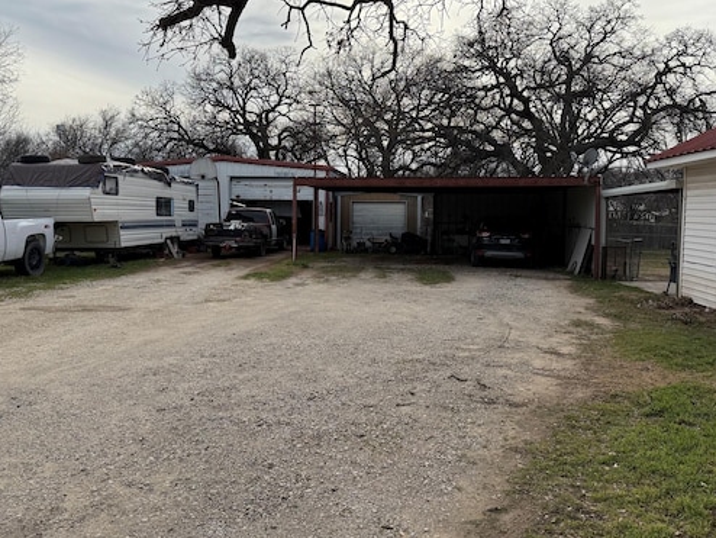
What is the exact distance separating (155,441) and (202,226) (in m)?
19.2

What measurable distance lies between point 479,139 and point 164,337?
22792mm

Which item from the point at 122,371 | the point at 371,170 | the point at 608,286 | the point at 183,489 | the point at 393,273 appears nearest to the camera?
the point at 183,489

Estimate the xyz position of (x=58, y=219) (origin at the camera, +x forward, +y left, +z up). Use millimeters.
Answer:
(14850, 7529, 1240)

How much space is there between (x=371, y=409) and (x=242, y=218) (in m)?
16.6

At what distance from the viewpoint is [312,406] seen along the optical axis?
16.2 ft

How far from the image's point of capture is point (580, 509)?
10.8 ft

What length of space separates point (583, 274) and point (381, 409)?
43.4ft

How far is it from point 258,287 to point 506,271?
25.1 feet

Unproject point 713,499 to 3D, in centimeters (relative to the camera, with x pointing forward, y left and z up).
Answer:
(335, -190, -123)

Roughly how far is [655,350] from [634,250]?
1323 centimetres

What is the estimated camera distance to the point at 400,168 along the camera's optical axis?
3389 cm

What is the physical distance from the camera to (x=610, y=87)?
26436mm

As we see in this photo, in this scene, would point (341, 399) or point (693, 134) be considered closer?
point (341, 399)

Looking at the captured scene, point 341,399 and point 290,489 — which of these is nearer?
point 290,489

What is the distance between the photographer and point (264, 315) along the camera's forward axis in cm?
938

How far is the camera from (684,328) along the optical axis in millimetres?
8680

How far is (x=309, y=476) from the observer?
3.67 meters

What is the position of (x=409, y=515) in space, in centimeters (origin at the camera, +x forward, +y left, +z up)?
(326, -27, -130)

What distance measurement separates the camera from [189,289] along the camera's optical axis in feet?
40.5

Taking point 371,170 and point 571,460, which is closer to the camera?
point 571,460

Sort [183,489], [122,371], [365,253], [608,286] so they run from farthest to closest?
[365,253] > [608,286] > [122,371] > [183,489]

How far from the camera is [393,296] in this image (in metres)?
11.8
